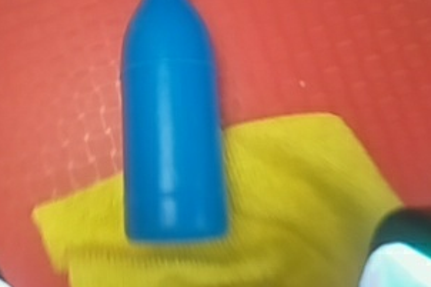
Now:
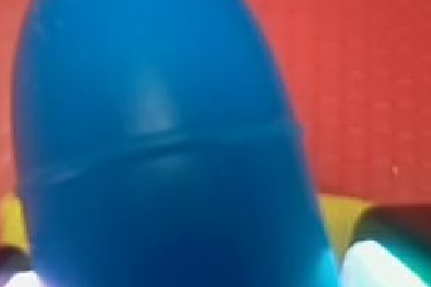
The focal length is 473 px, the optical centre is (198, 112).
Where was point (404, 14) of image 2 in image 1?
out of view
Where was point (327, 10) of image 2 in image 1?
out of view
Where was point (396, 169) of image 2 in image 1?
[304, 80]
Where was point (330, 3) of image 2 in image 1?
out of view
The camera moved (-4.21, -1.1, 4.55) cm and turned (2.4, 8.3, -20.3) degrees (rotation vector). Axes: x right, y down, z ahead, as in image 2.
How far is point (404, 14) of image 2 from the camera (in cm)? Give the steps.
Match in image 1: out of view, so can't triangulate
Depth by eye ≈ 14.1 cm
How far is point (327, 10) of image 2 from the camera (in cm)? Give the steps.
Match in image 1: out of view, so can't triangulate
Depth by eye ≈ 13.7 cm
